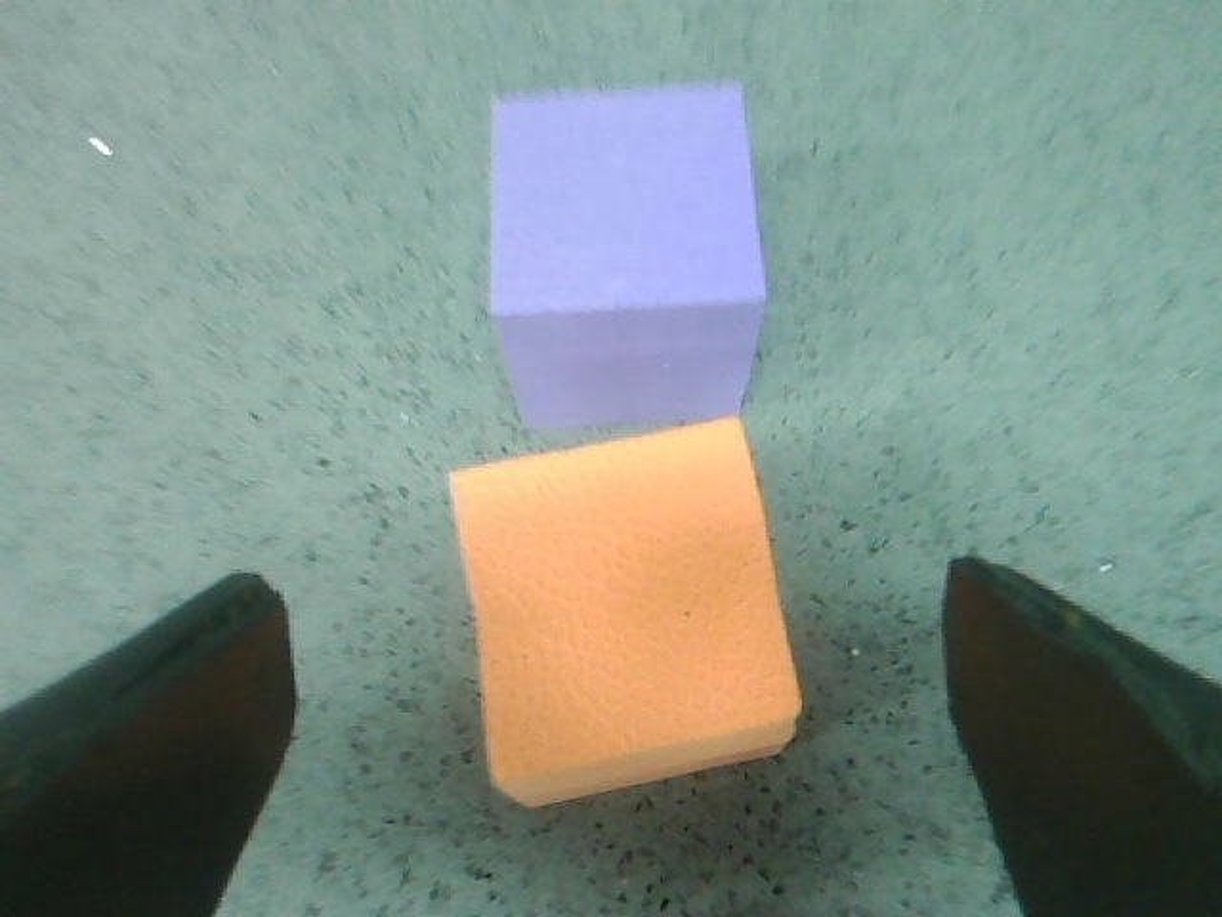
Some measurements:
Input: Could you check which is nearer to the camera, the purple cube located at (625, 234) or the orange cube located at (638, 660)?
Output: That would be the orange cube.
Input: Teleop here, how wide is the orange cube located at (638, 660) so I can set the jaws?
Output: Approximately 5.6 cm.
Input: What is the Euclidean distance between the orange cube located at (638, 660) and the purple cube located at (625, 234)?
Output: Roughly 9.4 cm.
